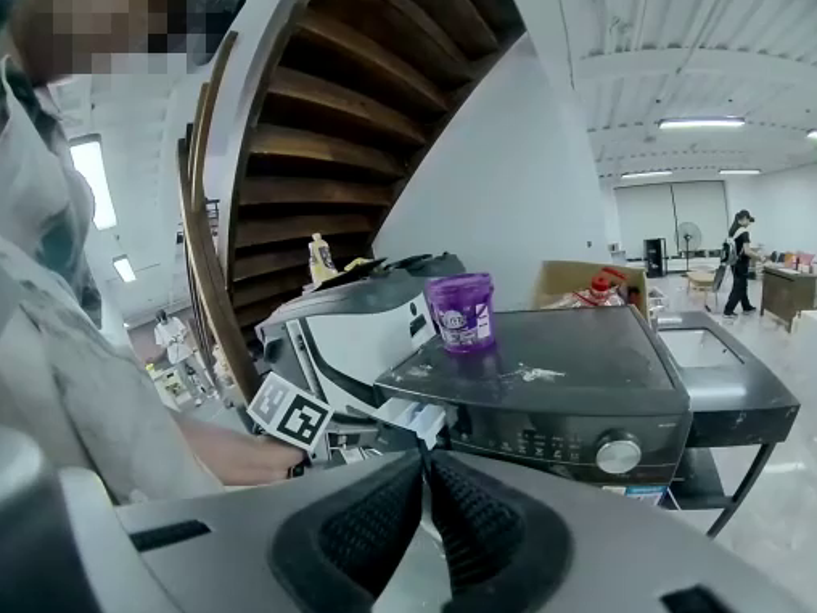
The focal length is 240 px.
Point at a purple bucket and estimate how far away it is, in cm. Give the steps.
Pixel: (459, 300)
Opposite edges: (433, 314), (491, 312)
Span in pixels = √((491 - 433)² + (314 - 312)²) = 58 px
Actual span ≈ 14.4 cm
Depth = focal length · actual span / span in pixels = 240 · 14.4 / 58 = 59.6 cm
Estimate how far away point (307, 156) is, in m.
1.076
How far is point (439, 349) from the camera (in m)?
0.669
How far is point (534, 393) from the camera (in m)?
0.380
